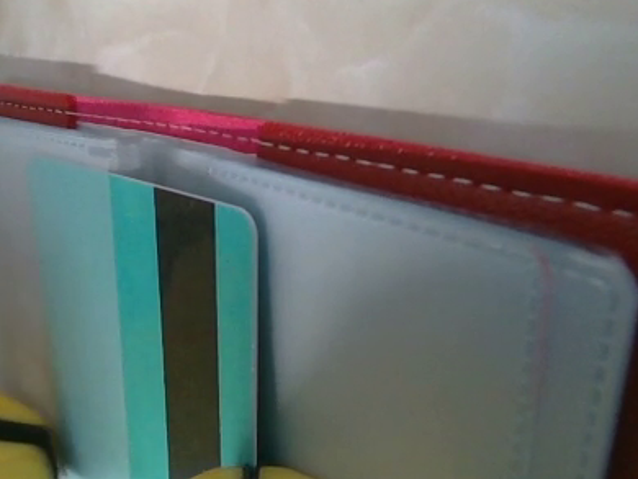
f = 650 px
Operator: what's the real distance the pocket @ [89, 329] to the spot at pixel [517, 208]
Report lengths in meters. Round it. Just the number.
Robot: 0.08
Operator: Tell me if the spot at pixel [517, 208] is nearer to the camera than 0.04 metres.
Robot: no
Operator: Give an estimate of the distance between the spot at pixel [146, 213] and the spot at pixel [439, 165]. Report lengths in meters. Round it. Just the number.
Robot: 0.04
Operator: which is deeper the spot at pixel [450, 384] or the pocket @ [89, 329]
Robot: pocket @ [89, 329]
